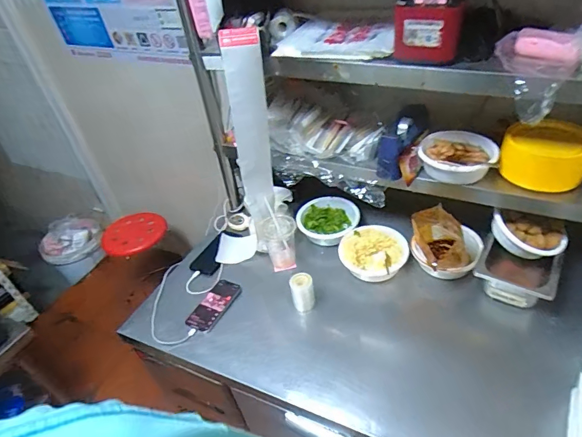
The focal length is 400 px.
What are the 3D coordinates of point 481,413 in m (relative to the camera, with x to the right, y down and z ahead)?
(0.411, 0.420, 0.836)

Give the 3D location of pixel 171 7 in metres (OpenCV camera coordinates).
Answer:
(-0.349, -0.625, 1.237)

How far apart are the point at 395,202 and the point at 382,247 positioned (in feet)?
0.775

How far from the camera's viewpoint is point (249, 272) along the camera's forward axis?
1071mm

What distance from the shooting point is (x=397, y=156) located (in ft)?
2.928

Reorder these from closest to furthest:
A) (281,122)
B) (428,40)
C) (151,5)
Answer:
(428,40)
(281,122)
(151,5)

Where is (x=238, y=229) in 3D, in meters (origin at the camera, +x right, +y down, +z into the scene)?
(-0.148, 0.032, 1.185)

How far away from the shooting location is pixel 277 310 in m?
0.979

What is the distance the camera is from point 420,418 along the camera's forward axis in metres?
0.859

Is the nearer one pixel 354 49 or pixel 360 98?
pixel 354 49

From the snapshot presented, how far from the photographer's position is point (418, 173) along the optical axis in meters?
0.881

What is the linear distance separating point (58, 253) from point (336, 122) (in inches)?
72.58

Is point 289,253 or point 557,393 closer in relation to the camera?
point 557,393

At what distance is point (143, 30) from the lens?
135.5 centimetres

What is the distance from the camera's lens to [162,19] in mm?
1304

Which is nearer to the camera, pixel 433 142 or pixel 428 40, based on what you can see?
pixel 428 40

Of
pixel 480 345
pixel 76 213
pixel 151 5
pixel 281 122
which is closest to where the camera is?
pixel 480 345

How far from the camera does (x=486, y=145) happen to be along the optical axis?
3.040 ft

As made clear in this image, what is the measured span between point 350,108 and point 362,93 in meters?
0.061

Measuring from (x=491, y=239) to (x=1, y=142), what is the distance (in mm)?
2363

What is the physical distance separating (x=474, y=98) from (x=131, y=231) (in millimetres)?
1502

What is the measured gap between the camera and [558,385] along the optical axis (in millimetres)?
789

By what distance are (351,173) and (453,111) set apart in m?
0.368
